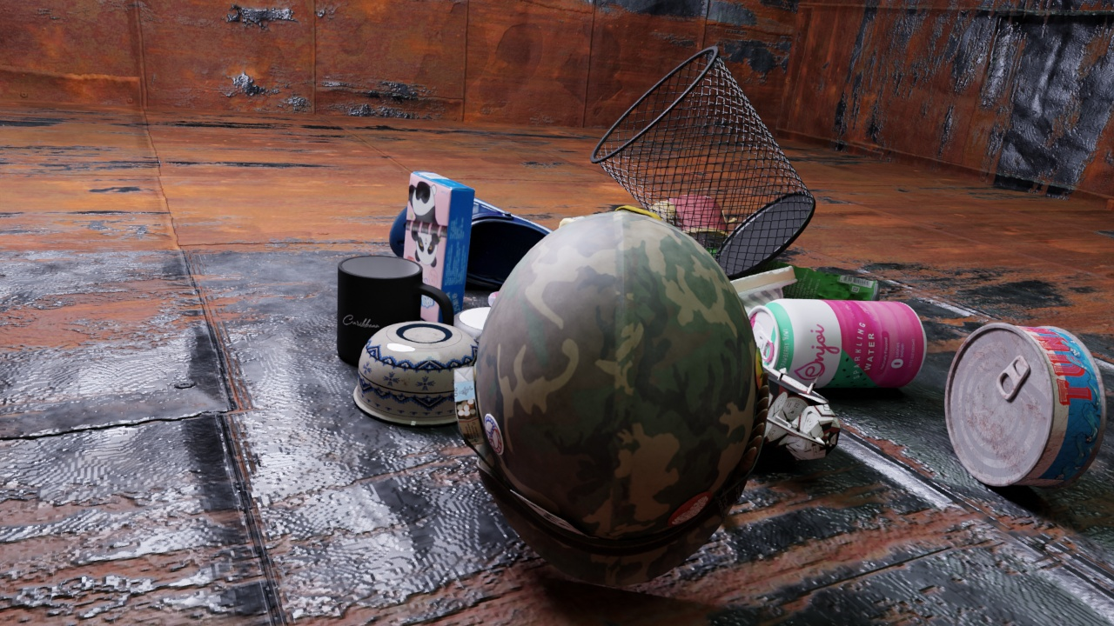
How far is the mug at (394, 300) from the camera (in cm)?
75.8
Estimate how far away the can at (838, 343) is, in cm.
80.0
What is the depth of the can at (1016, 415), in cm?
63.9
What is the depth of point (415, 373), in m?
0.656
